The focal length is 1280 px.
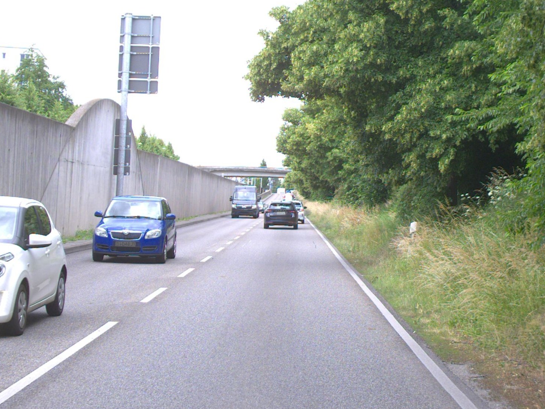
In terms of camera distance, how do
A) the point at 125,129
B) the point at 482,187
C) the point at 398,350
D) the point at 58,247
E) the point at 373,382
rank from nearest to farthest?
the point at 373,382 < the point at 398,350 < the point at 58,247 < the point at 482,187 < the point at 125,129

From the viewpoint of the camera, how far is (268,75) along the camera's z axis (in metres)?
30.7

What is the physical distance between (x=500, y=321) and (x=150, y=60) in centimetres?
3371

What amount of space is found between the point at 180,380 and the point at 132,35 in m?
37.2

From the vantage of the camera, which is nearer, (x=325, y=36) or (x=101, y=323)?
(x=101, y=323)

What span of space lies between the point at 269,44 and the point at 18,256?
17503mm

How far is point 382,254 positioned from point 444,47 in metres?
9.42

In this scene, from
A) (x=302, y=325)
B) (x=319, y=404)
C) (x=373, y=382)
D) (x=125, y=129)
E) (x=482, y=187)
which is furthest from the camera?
(x=125, y=129)

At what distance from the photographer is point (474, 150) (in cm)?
3310

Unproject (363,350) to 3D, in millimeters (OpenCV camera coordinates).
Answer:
(952, 1522, 13441)

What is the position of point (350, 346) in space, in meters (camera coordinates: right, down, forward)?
(0.83, 1.51, 13.64)

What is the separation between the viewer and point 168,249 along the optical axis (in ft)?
95.1

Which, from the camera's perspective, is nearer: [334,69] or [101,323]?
[101,323]

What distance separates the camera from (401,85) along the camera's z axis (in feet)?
94.2

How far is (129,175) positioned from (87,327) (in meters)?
31.5

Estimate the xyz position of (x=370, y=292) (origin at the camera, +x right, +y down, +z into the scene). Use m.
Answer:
(1.74, 1.55, 22.67)

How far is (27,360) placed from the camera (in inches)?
464

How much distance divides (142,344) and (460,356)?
3.33 meters

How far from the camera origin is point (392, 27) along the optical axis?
93.9 feet

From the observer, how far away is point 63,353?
1240 centimetres

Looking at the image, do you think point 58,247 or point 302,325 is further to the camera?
point 302,325

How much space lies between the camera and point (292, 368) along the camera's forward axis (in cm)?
1160

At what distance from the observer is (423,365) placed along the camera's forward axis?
12.2 m
